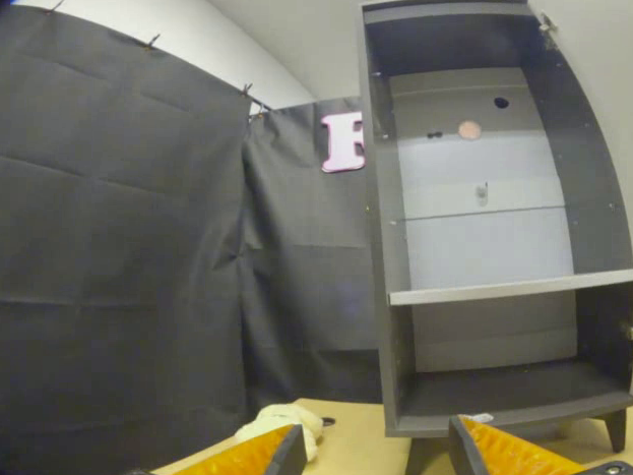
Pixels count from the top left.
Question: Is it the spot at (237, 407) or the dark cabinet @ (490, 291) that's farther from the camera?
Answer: spot at (237, 407)

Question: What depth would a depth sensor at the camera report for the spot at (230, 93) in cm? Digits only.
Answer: 133.9

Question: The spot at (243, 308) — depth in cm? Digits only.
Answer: 116.9

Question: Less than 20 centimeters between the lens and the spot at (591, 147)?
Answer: No

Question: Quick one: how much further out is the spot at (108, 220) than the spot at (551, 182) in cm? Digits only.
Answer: 24.4

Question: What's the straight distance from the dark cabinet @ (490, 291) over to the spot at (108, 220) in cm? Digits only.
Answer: 96.6

